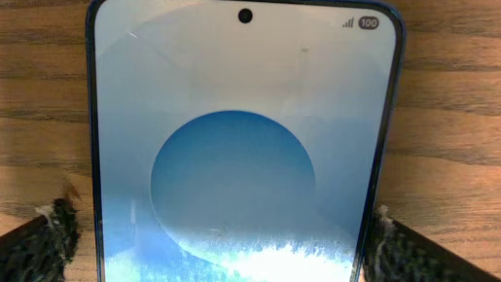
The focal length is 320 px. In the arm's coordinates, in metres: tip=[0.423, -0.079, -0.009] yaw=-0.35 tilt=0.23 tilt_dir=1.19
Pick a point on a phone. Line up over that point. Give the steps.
Phone: at (242, 79)
Going straight down, the gripper lands at: (217, 231)
Offset right in the image ≈ 0.005 m
Offset up in the image ≈ 0.047 m
Image right, in the arm's axes = (cos(yaw), sin(yaw)) = (cos(-0.35), sin(-0.35)) = (0.939, -0.343)
Image up, in the arm's axes = (-sin(yaw), cos(yaw)) = (0.343, 0.939)
Move = offset right · image right + offset up · image up = 0.005 · (0.939, -0.343) + 0.047 · (0.343, 0.939) = (0.021, 0.042) m
Target = tip + move = (0.423, -0.079) + (0.021, 0.042) = (0.444, -0.037) m
Distance to move = √(0.021² + 0.042²) = 0.047 m
Already lined up (within 0.02 m)? 0.047 ≥ 0.02, so no
